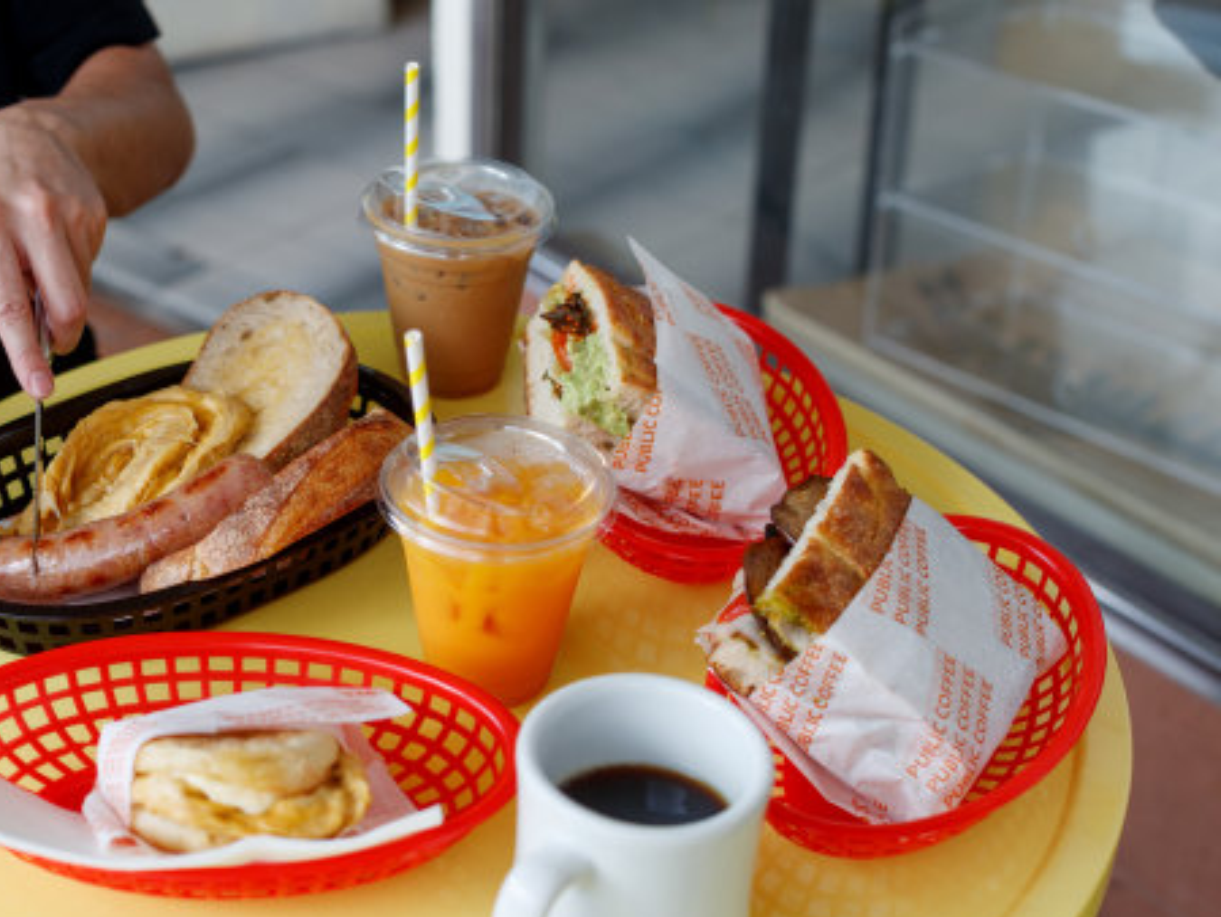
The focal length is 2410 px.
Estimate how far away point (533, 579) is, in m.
0.965
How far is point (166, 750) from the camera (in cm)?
89.0
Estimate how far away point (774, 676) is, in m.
0.923
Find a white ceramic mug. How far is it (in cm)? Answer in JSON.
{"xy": [628, 874], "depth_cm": 81.5}
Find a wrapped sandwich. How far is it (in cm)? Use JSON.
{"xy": [880, 644], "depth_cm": 91.1}
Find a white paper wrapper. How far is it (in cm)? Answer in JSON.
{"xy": [115, 769], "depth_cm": 89.5}
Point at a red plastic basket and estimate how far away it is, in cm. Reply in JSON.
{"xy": [199, 666], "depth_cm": 100.8}
